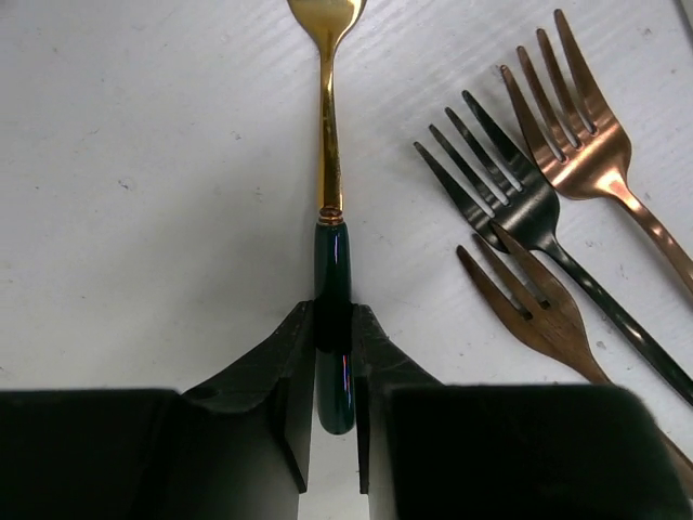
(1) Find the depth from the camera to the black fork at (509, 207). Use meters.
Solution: 0.137 meters
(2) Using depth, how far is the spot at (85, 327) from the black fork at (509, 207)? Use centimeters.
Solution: 15.2 centimeters
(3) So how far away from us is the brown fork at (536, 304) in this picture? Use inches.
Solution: 5.7 inches
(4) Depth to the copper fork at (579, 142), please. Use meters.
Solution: 0.131 meters
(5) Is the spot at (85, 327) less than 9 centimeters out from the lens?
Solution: no
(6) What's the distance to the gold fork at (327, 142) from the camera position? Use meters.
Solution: 0.128 meters
